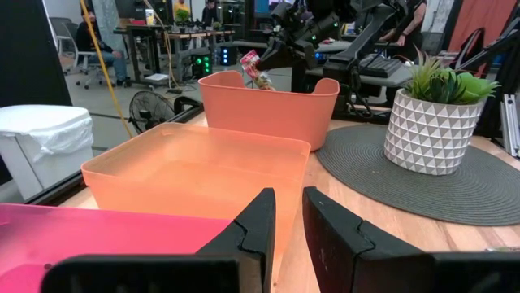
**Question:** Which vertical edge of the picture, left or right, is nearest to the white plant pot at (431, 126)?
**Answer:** Right

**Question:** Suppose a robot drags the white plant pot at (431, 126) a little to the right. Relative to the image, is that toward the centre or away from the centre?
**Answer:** Away from the centre

